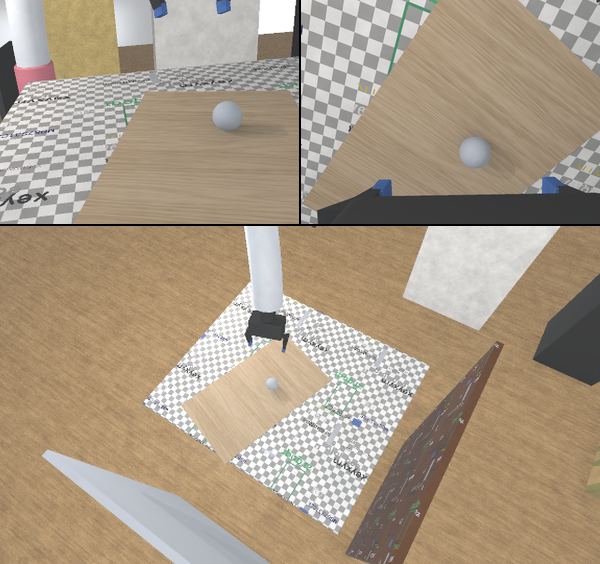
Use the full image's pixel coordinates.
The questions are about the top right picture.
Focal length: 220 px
Depth estimate for the ball near x=475, y=151, please. The depth is 25.4 cm.
Let me know the depth of pixel x=447, y=76. The camera is 25.8 cm from pixel x=447, y=76.
Which is at less depth: pixel x=483, y=173 or pixel x=451, y=47? Pixel x=451, y=47, by the look of it.
